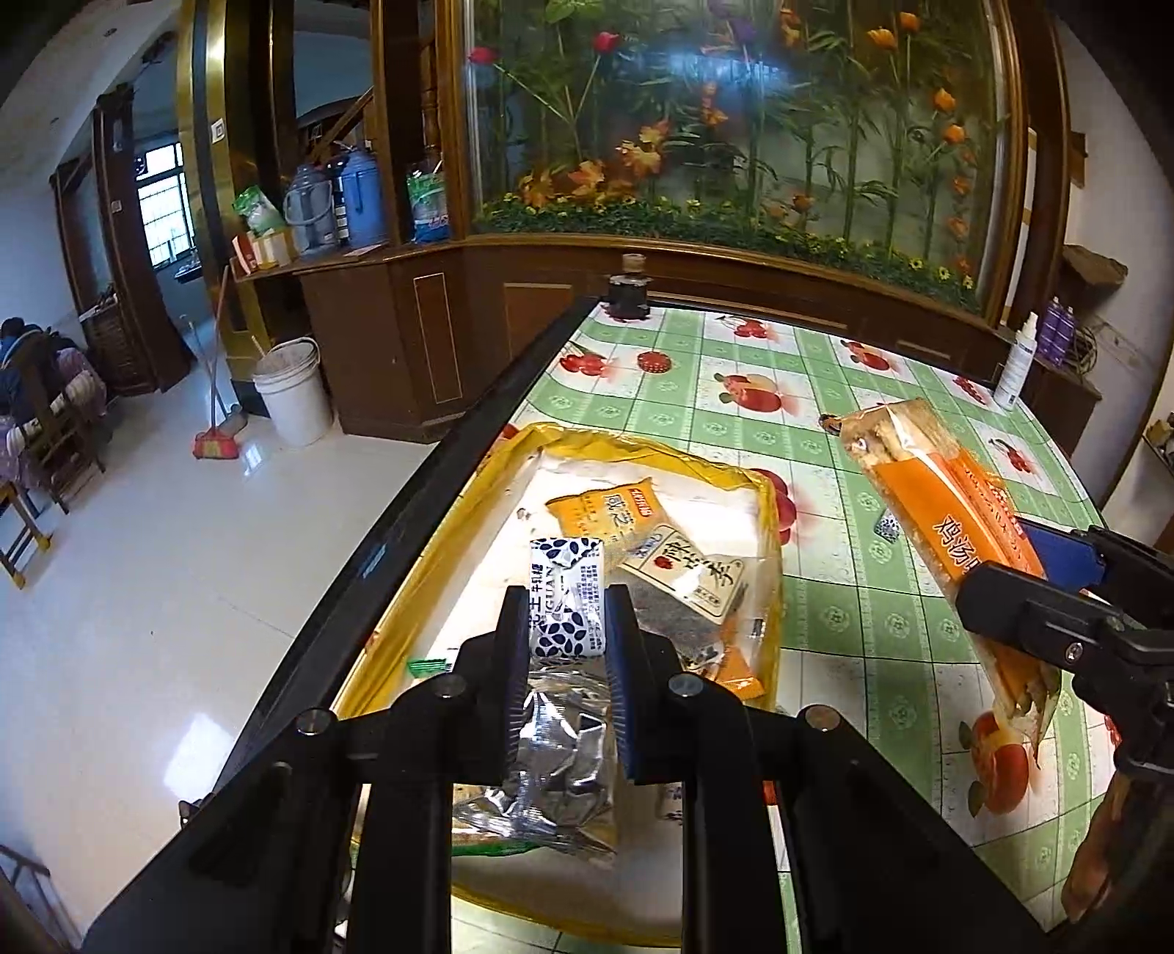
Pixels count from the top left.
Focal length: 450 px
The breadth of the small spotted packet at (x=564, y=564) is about 19 mm.
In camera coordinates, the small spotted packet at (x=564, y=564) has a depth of 119 mm.
